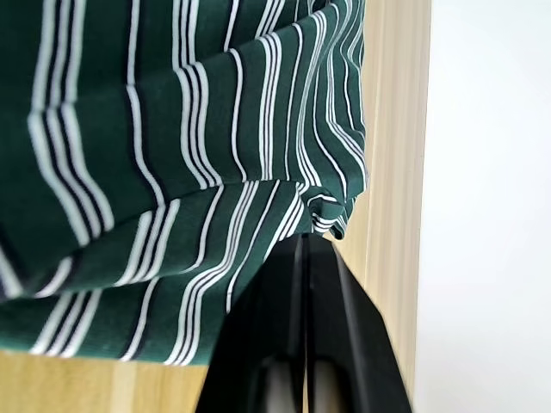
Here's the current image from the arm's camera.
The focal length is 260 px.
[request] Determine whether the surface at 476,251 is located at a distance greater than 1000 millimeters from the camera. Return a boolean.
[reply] False
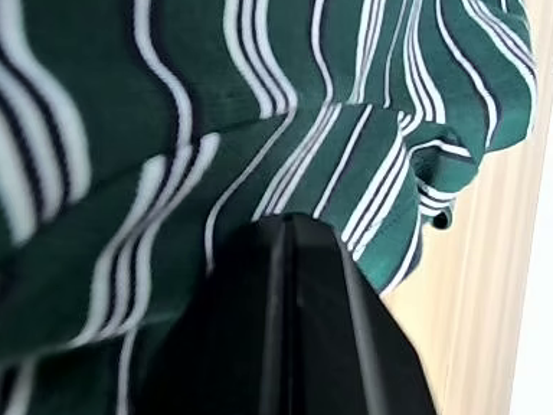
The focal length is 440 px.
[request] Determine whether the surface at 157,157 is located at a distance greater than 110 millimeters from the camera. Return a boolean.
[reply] False
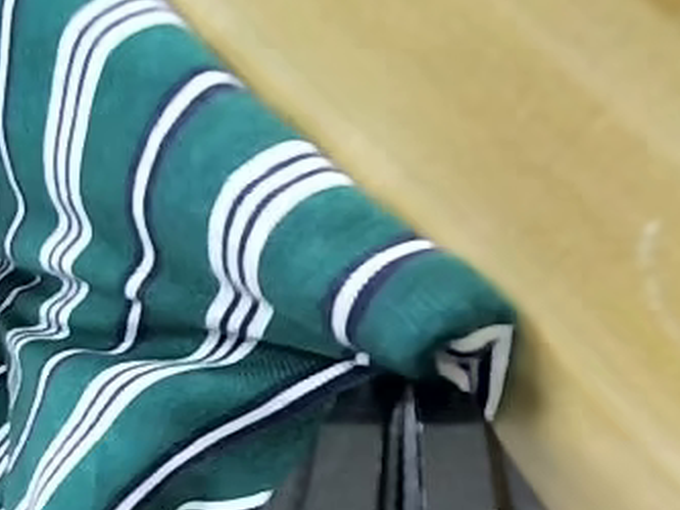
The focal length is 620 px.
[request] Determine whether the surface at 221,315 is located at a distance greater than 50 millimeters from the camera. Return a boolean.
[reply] True
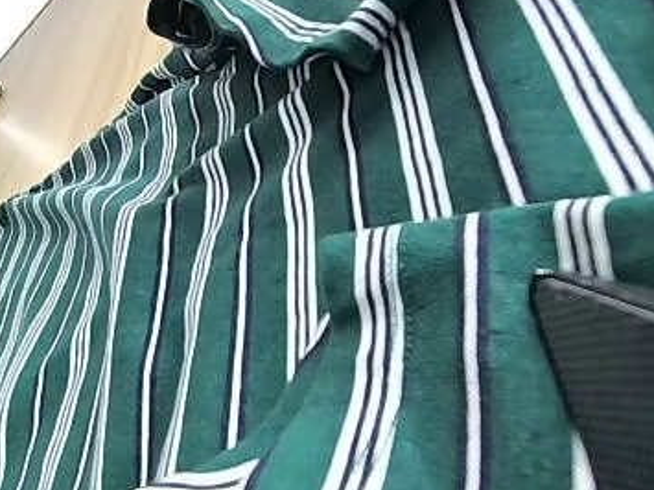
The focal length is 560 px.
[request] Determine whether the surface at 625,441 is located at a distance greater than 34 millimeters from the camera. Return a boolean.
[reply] True
